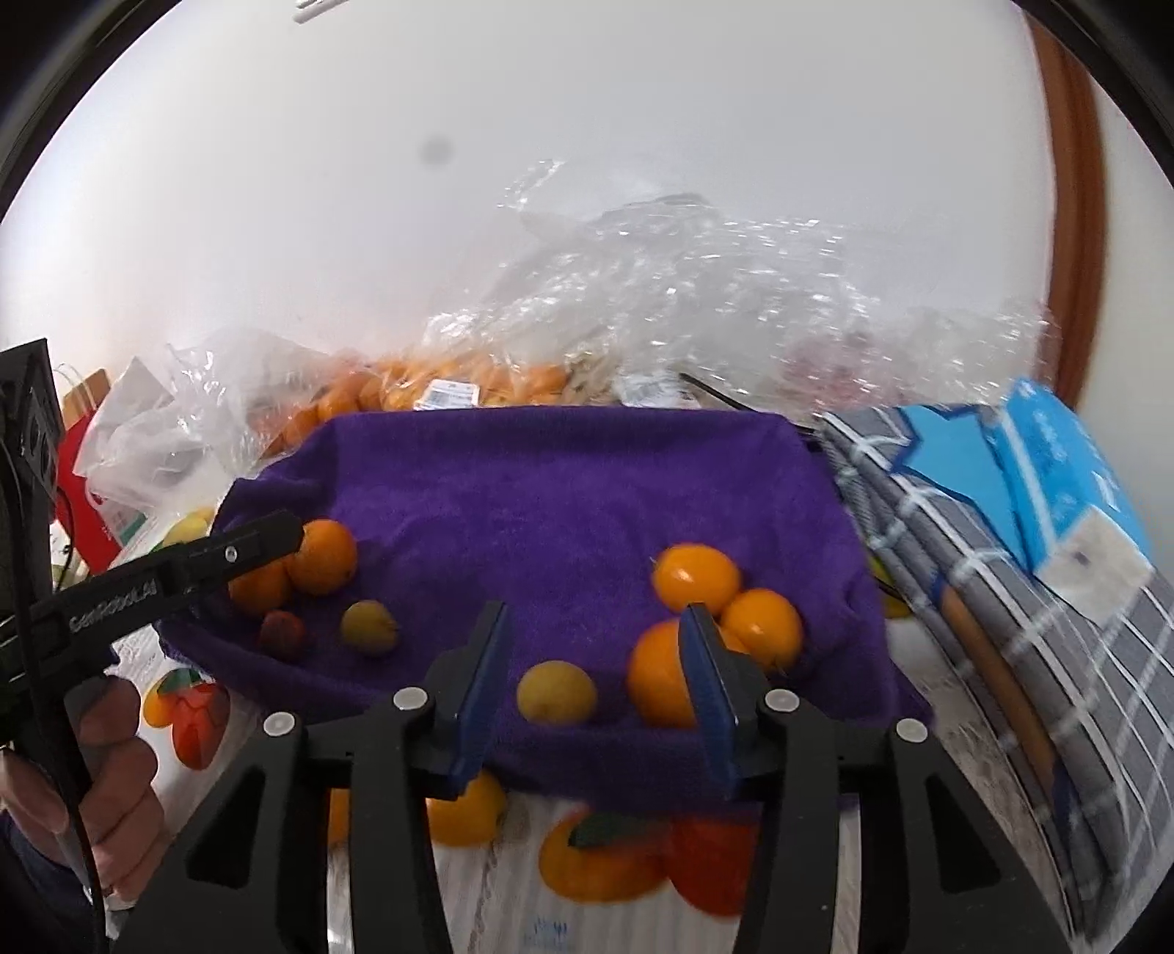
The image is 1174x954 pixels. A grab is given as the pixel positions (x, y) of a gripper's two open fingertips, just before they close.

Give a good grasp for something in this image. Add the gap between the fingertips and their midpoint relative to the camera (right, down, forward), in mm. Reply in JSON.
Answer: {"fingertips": [[325, 651], [423, 627]], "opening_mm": 52, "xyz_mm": [-102, 64, 182]}

